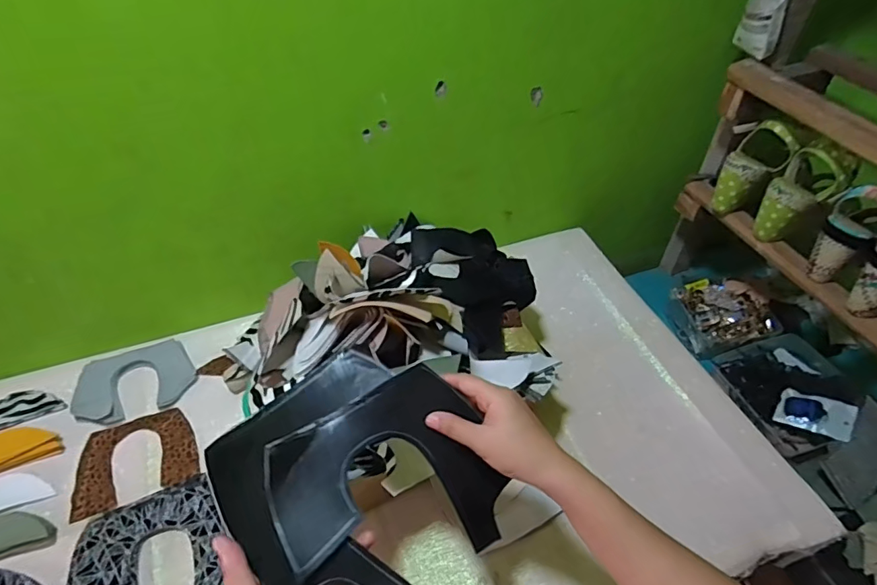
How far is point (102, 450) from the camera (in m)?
0.66
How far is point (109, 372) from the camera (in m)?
0.72
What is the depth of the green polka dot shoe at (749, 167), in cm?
77.8
